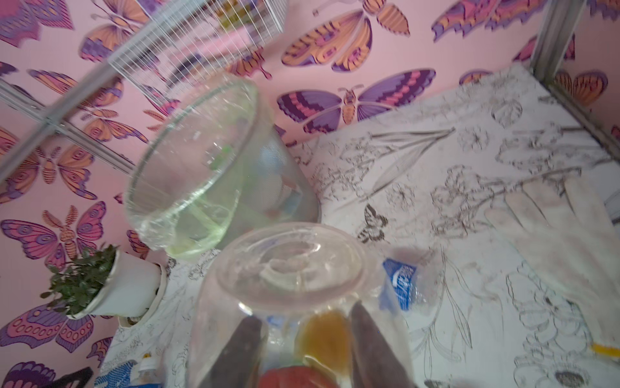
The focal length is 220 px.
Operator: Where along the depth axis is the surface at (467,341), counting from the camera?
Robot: 29.8 centimeters.
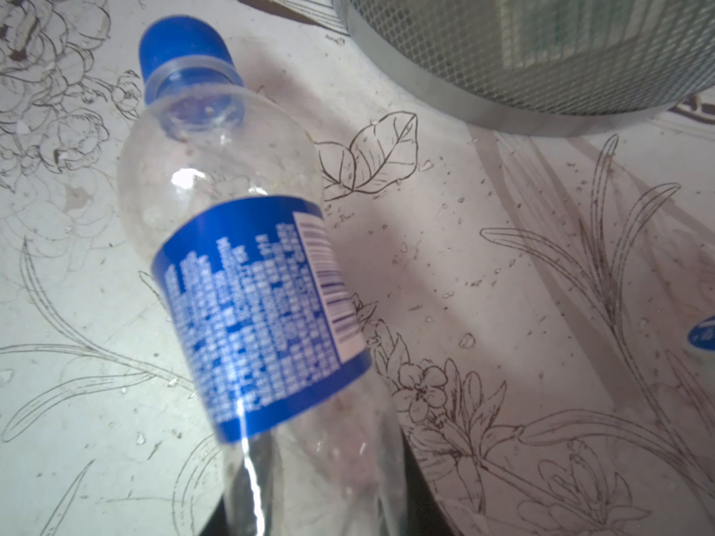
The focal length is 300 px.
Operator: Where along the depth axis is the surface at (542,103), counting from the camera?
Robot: 11.8 centimeters.
